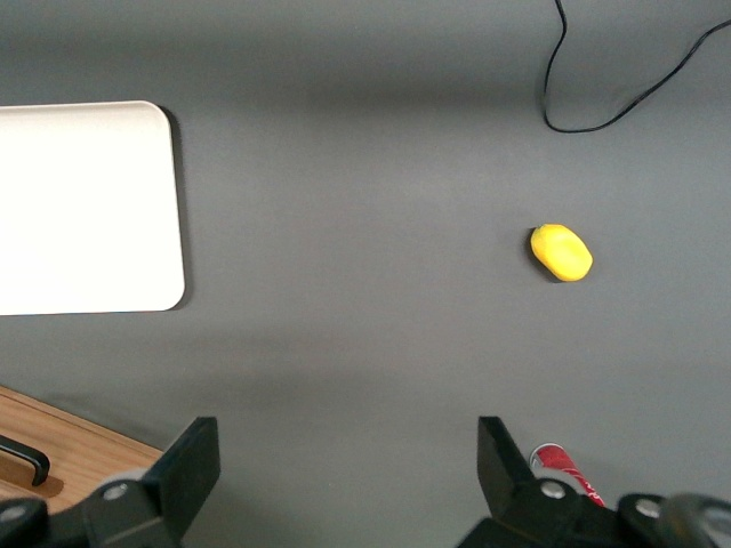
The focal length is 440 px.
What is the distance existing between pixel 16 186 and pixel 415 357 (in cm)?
57.1

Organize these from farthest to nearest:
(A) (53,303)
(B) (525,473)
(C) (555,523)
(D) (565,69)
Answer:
(A) (53,303) > (D) (565,69) > (B) (525,473) > (C) (555,523)

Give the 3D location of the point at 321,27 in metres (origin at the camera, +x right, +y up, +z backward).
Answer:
(-0.061, 0.307, -0.542)

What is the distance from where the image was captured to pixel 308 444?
60.9 centimetres

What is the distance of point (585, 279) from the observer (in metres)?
0.577

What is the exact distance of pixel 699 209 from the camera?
0.565 m

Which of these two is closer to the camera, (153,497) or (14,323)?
(153,497)

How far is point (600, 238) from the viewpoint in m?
0.570

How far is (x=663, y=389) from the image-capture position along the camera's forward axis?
595mm

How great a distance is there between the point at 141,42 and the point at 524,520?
2.149 ft

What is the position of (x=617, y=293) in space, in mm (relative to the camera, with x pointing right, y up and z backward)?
(327, -26, -579)

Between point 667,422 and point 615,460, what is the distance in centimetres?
8.8

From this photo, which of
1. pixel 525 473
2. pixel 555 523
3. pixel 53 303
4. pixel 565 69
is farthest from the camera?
pixel 53 303

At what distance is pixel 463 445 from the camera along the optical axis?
1.993 feet

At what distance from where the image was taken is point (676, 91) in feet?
1.795

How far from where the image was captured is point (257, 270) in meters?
0.580

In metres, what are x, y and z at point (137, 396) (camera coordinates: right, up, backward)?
(-0.322, -0.169, -0.603)

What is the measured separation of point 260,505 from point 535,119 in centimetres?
64.2

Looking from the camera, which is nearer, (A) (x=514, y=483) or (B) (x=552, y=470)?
(A) (x=514, y=483)

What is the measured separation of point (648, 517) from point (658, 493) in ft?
2.254

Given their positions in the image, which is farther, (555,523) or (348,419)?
(348,419)

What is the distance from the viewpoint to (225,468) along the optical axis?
0.615 m

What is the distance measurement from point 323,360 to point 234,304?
0.461 ft
